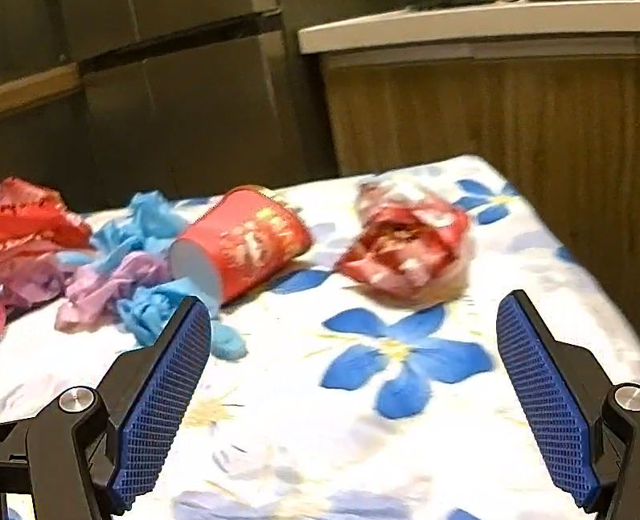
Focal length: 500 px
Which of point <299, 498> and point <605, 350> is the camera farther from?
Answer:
point <605, 350>
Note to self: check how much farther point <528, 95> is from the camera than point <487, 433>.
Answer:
54.9cm
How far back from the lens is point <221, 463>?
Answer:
21.5cm
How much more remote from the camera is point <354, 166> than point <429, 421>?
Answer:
80.7cm
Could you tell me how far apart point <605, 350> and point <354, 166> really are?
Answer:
82.4cm
